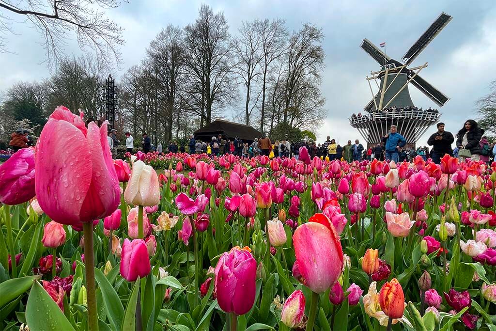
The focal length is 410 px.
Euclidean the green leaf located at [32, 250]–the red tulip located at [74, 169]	28.4 centimeters
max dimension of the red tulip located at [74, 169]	7.1 centimeters
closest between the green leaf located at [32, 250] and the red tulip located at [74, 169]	the red tulip
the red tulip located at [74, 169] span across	4.7 centimeters
